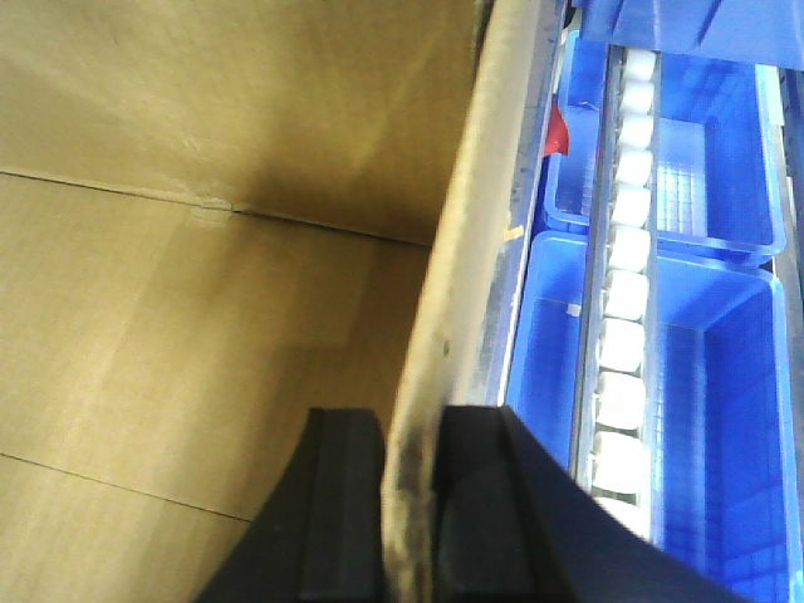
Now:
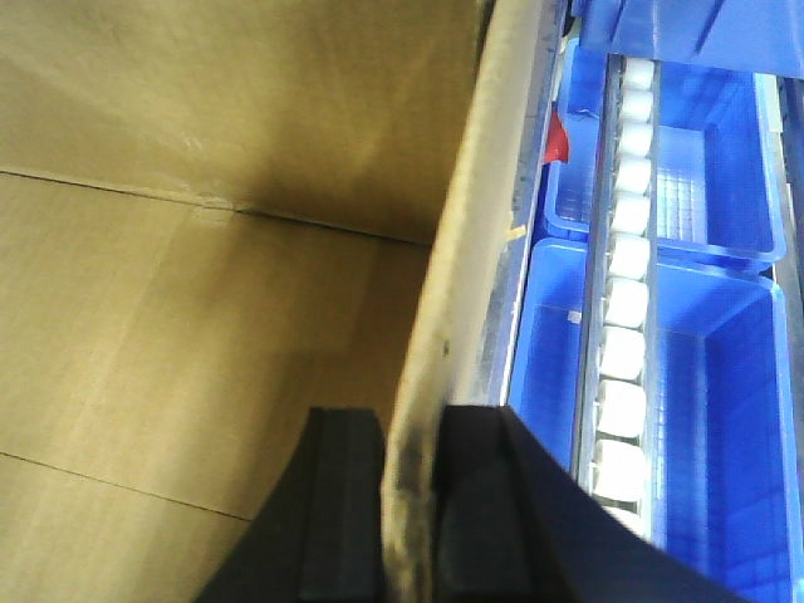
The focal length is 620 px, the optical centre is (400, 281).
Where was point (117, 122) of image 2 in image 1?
[115, 116]
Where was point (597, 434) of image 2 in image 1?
[596, 426]
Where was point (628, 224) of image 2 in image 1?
[628, 216]
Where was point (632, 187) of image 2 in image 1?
[632, 179]
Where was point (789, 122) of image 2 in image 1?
[790, 114]
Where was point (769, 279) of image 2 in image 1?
[769, 272]
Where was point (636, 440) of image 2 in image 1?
[635, 432]
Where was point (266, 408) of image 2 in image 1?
[266, 403]
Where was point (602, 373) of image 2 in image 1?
[601, 365]
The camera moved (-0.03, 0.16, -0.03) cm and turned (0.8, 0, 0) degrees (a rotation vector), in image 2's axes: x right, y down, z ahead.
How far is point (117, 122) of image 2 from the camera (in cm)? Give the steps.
In image 1: (115, 116)
Lens distortion: small
Corrected for the turn = (115, 116) rotated by (-0.8, 0, 0) degrees = (116, 125)
Shift in y = 125 − 122 = 3 px, too small to triangulate
Depth ≈ 29.2 cm
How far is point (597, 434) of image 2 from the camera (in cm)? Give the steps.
In image 1: (596, 426)
Lens distortion: small
Corrected for the turn = (596, 426) rotated by (-0.8, 0, 0) degrees = (597, 435)
Shift in y = 435 − 434 = 1 px, too small to triangulate
Depth ≈ 36.3 cm
